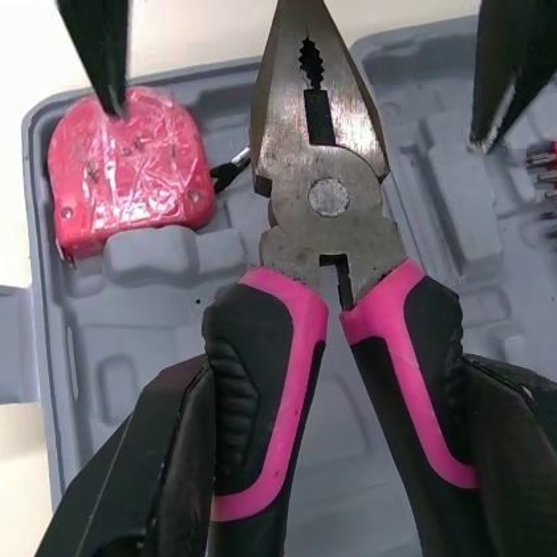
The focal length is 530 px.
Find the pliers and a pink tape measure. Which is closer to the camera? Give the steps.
Pliers: pixel (320, 199), depth: about 9.6 cm
Pink tape measure: pixel (127, 165), depth: about 18.7 cm
Depths: 9.6 < 18.7
Closer to the camera: pliers
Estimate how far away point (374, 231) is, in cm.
9.5
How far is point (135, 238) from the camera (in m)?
0.183
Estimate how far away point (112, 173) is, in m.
0.186
